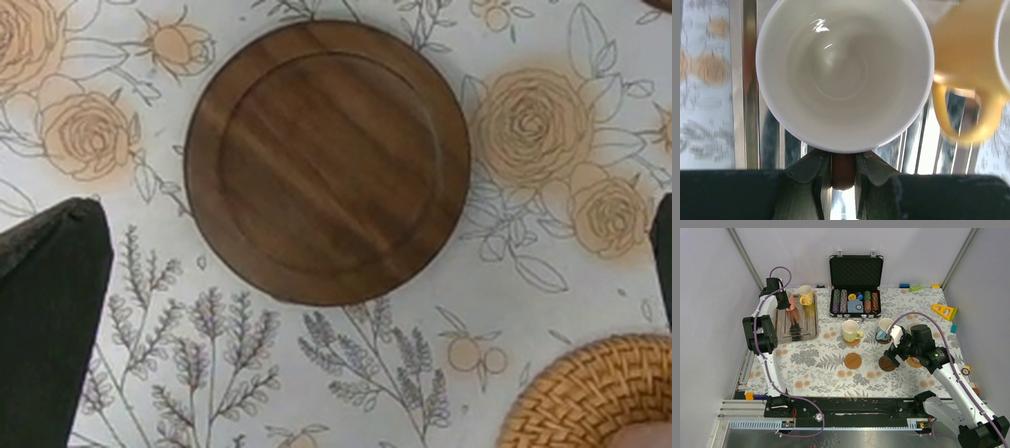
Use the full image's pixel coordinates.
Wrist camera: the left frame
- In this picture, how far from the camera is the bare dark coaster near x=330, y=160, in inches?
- Approx. 12.0 inches
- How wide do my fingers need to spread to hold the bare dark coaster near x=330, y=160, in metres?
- Approx. 0.089 metres
